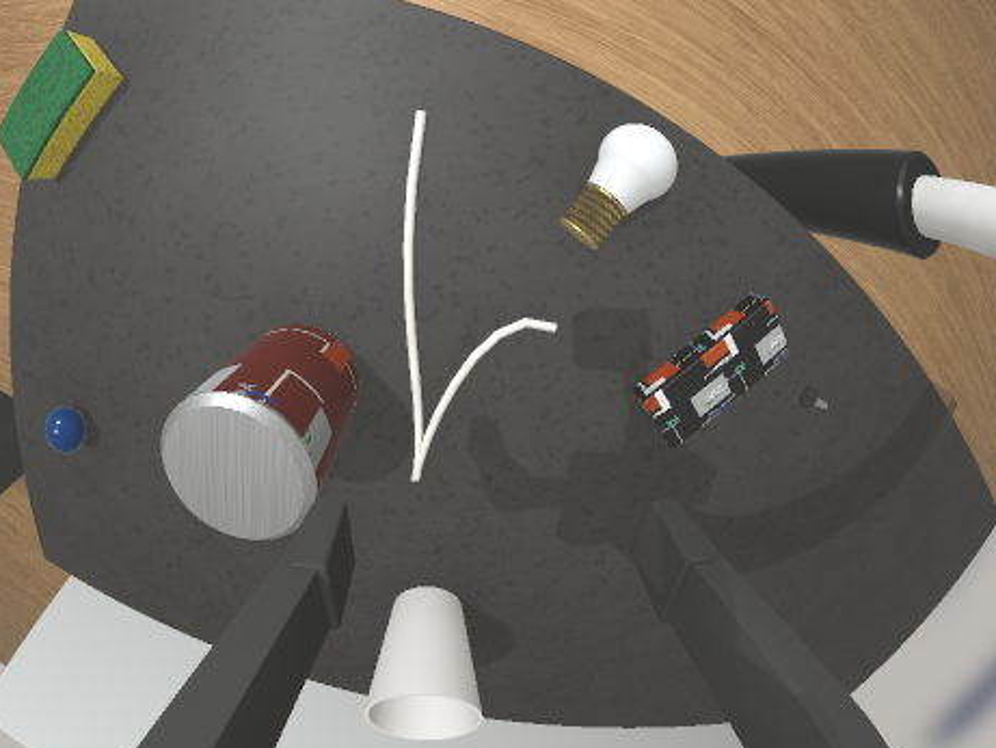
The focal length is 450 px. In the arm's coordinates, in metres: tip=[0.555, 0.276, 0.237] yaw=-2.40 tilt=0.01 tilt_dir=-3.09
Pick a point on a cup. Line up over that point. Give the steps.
Cup: pixel (424, 669)
Spot straight below the gripper: (473, 357)
Error right in the image ≈ -0.028 m
Error up in the image ≈ -0.185 m
Image right, in the arm's axes = (cos(yaw), sin(yaw)) = (cos(-2.40), sin(-2.40)) = (-0.737, -0.675)
Image up, in the arm's axes = (-sin(yaw), cos(yaw)) = (0.675, -0.737)
Move = error right × image right + error up × image up = -0.028 × (-0.737, -0.675) + (-0.185) × (0.675, -0.737) = (-0.104, 0.155) m
New position = tip + move = (0.555, 0.276) + (-0.104, 0.155) = (0.451, 0.431) m
Distance to move = √((-0.104)² + 0.155²) = 0.187 m
Lined up before the move (within 0.02 m)? 0.187 ≥ 0.02, so no
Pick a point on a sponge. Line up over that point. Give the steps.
Sponge: pixel (59, 107)
Spot straight below the gripper: (473, 357)
Error right in the image ≈ -0.250 m
Error up in the image ≈ 0.182 m
Image right, in the arm's axes = (cos(yaw), sin(yaw)) = (cos(-2.40), sin(-2.40)) = (-0.737, -0.675)
Image up, in the arm's axes = (-sin(yaw), cos(yaw)) = (0.675, -0.737)
Move = error right × image right + error up × image up = -0.250 × (-0.737, -0.675) + 0.182 × (0.675, -0.737) = (0.307, 0.035) m
New position = tip + move = (0.555, 0.276) + (0.307, 0.035) = (0.862, 0.311) m
Distance to move = √(0.307² + 0.035²) = 0.309 m
Lined up before the move (within 0.02 m)? 0.309 ≥ 0.02, so no
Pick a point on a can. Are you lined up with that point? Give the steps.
Can: pixel (262, 433)
Spot straight below the gripper: (473, 357)
Error right in the image ≈ -0.084 m
Error up in the image ≈ 0.005 m (measured in the arm's xy plane; from this camera angle, the point appears below the landing spot)
Image right, in the arm's axes = (cos(yaw), sin(yaw)) = (cos(-2.40), sin(-2.40)) = (-0.737, -0.675)
Image up, in the arm's axes = (-sin(yaw), cos(yaw)) = (0.675, -0.737)
Move = error right × image right + error up × image up = -0.084 × (-0.737, -0.675) + 0.005 × (0.675, -0.737) = (0.065, 0.053) m
New position = tip + move = (0.555, 0.276) + (0.065, 0.053) = (0.620, 0.329) m
Distance to move = √(0.065² + 0.053²) = 0.084 m
Lined up (within 0.02 m)? 0.084 ≥ 0.02, so no
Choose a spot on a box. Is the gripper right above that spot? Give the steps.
Box: pixel (714, 370)
Spot straight below the gripper: (473, 357)
Error right in the image ≈ 0.149 m
Error up in the image ≈ 0.003 m
Image right, in the arm's axes = (cos(yaw), sin(yaw)) = (cos(-2.40), sin(-2.40)) = (-0.737, -0.675)
Image up, in the arm's axes = (-sin(yaw), cos(yaw)) = (0.675, -0.737)
Move = error right × image right + error up × image up = 0.149 × (-0.737, -0.675) + 0.003 × (0.675, -0.737) = (-0.108, -0.103) m
New position = tip + move = (0.555, 0.276) + (-0.108, -0.103) = (0.447, 0.173) m
Distance to move = √((-0.108)² + (-0.103)²) = 0.149 m
Lined up (within 0.02 m)? 0.149 ≥ 0.02, so no
